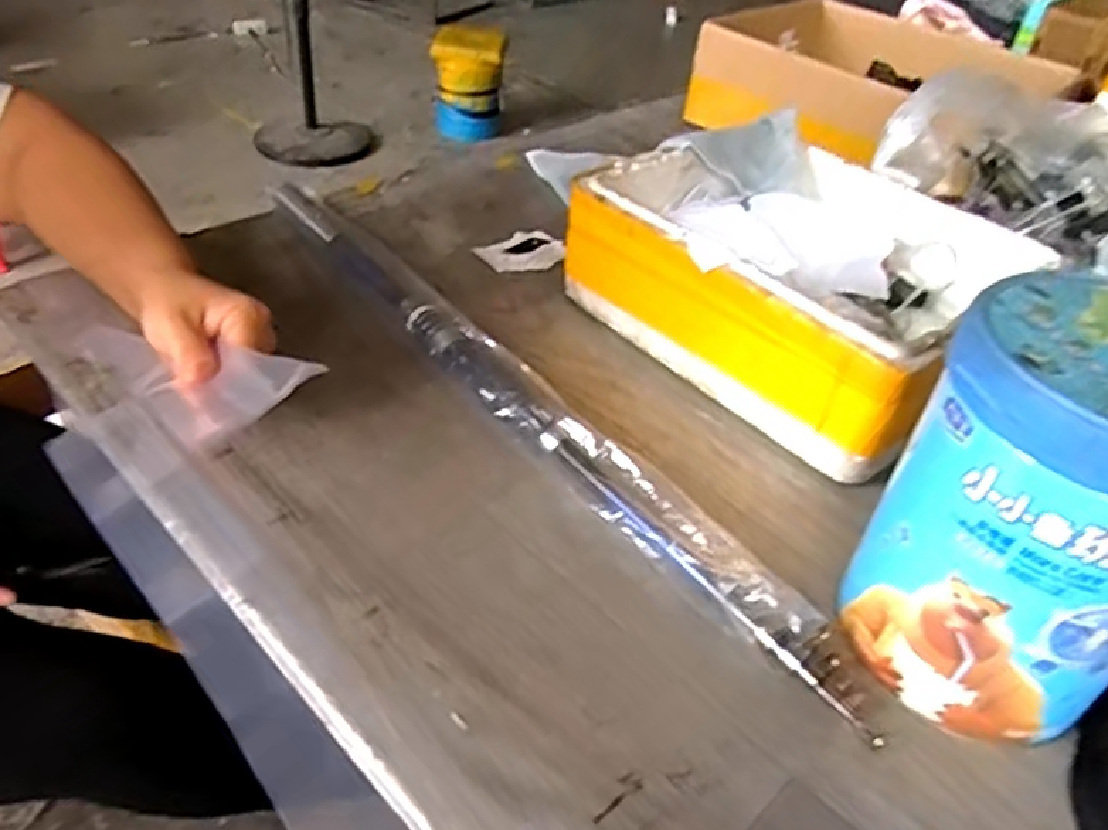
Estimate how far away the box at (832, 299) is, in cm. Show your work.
Edge pixels: (542, 169), (914, 425)
Real size: about 33.5 cm
Size in pixels = sqrt((914 - 542)^2 + (425 - 169)^2) = 452 px
Focal length: about 830 px
Distance = focal length * real size / size in pixels = 830 * 33.5 / 452 = 61.5 cm
